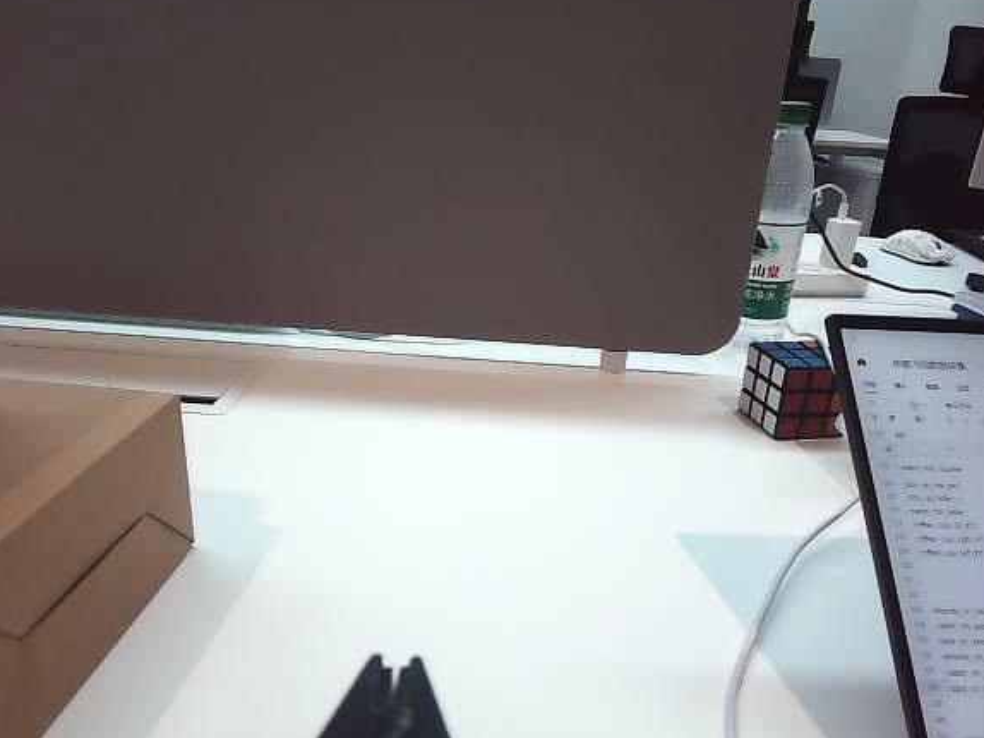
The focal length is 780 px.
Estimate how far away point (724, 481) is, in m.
0.519
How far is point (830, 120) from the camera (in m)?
3.018
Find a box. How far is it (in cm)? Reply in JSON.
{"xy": [55, 503], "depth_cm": 29.6}
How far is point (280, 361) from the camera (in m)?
0.677
